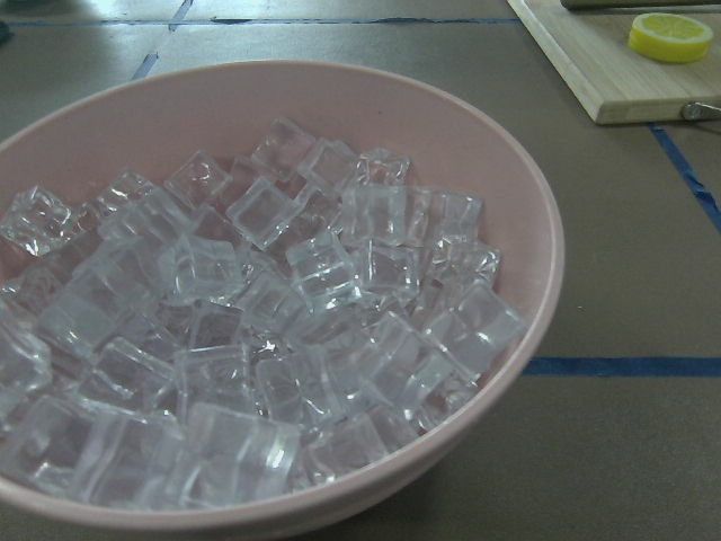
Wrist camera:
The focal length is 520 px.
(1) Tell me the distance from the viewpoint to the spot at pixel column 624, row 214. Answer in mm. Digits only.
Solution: 309
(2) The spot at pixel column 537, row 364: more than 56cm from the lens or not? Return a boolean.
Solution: False
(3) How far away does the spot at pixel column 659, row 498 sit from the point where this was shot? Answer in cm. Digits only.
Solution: 19.6
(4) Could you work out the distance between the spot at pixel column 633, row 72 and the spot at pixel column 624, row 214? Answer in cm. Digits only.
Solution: 15.5
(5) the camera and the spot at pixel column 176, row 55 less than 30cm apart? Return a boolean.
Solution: False
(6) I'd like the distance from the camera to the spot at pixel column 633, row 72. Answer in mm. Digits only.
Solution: 396
